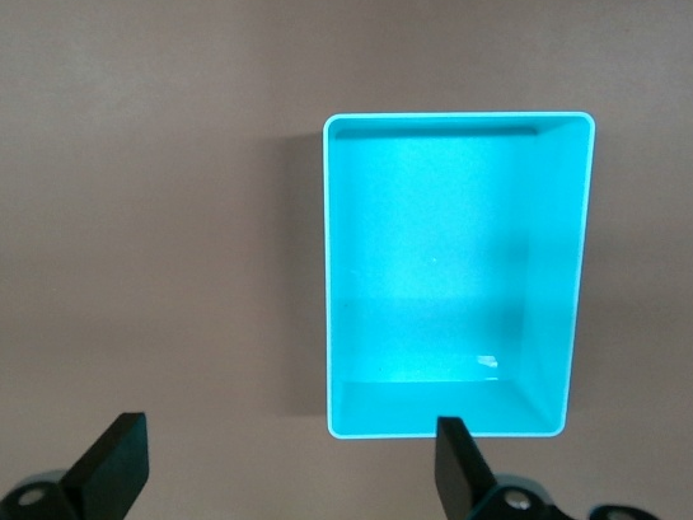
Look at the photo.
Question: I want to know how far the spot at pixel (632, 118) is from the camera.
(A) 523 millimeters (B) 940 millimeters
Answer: (A)

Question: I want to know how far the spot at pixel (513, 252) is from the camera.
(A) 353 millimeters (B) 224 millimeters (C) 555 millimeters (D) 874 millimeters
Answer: (C)

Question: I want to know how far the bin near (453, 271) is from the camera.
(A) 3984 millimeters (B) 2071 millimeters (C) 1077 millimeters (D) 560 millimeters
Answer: (D)

